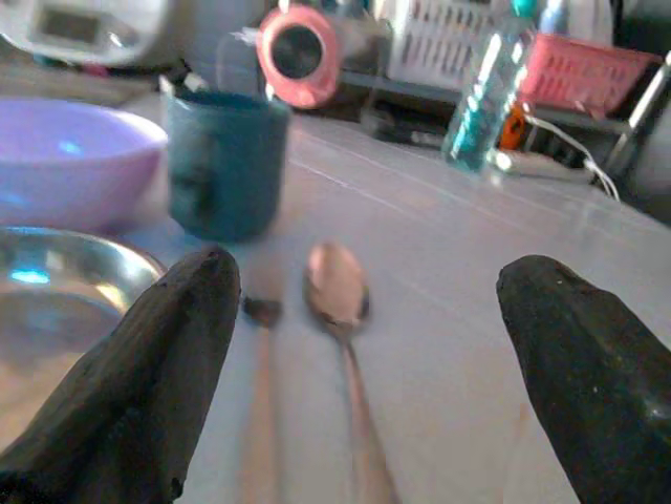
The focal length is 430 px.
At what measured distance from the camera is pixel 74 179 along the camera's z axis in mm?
216

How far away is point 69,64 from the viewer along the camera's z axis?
2.300 feet

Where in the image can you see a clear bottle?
[481,88]

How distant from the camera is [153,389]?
0.06m

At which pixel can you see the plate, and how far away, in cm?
(52, 316), 19.8 cm

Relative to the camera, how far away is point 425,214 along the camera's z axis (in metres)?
0.42

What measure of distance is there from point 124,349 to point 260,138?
209 millimetres

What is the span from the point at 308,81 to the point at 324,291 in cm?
51.7

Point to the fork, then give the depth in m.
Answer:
(260, 345), 0.217 m

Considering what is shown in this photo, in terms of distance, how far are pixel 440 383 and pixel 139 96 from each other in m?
0.63

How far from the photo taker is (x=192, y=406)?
0.07 meters

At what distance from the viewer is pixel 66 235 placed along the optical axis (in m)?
0.21

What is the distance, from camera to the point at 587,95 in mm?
748

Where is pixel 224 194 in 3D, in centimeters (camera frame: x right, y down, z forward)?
(-6.8, -3.2, 26.1)

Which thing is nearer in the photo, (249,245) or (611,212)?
(249,245)

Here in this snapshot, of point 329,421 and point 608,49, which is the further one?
point 608,49

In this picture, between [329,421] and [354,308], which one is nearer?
[329,421]

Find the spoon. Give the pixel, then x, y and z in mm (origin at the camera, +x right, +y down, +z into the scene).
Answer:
(338, 288), at (2, 24, 251)

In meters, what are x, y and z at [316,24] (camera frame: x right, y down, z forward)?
(-0.029, -0.337, 0.641)

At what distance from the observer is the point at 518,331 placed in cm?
9.0

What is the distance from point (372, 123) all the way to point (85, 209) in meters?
0.51
